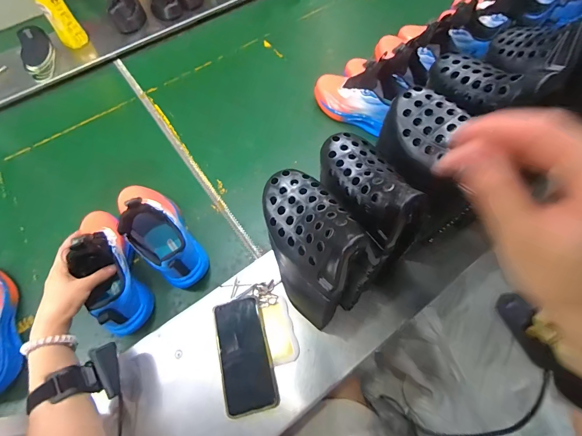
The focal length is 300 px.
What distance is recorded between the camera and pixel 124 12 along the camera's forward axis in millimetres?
897

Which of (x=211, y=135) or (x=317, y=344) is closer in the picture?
(x=317, y=344)

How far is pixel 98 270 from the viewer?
1.556 feet

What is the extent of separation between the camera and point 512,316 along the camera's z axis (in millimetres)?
264

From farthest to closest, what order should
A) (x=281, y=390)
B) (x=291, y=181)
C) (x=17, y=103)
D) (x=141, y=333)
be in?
(x=17, y=103), (x=141, y=333), (x=281, y=390), (x=291, y=181)

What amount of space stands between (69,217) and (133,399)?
0.428 metres

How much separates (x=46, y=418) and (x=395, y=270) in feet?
1.699

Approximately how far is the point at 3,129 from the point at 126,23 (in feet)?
1.520

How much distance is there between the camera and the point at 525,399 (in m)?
0.779

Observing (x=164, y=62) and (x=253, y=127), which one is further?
(x=164, y=62)

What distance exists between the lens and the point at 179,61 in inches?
35.13

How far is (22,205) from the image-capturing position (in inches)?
26.46

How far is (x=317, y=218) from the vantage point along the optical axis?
0.976 ft

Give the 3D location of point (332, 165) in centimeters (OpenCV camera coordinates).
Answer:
(4.7, -5.9, 33.9)

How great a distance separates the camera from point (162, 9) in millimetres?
943

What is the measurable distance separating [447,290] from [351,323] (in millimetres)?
644

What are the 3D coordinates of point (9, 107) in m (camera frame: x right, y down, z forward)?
(-0.762, -0.301, 0.809)

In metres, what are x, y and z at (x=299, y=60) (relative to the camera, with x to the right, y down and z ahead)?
(0.026, -0.463, 0.876)

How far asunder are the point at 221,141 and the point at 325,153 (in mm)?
447

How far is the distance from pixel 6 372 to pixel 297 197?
1.834 ft

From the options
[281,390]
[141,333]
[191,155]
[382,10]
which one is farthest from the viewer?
[382,10]

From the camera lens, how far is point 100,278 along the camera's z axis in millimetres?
471

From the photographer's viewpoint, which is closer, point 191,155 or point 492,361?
point 191,155
